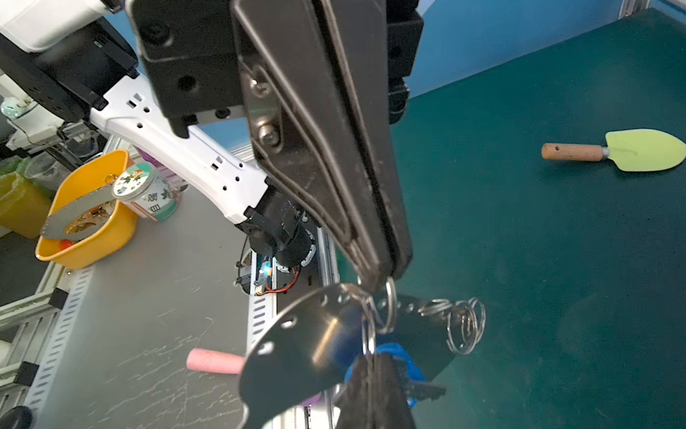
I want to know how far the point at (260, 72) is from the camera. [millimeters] About 96 mm
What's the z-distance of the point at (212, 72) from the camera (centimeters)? About 11 cm
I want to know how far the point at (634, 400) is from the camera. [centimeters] About 35 cm
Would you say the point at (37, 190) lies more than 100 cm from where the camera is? Yes
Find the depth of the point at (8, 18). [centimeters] About 26 cm
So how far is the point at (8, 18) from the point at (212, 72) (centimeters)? About 28 cm
